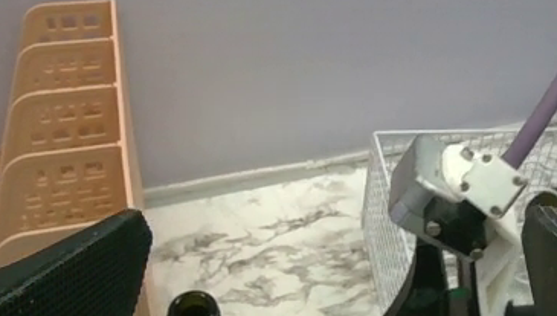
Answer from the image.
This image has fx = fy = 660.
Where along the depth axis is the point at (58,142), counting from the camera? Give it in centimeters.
The distance between the lens and the point at (58,142) is 57.6 centimeters.

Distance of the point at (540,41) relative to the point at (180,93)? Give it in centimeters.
The 3D distance between the point at (180,93) and the point at (540,41) comes to 51.7 centimeters.

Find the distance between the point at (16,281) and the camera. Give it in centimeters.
From the lens, the point at (16,281) is about 10.5 centimeters away.

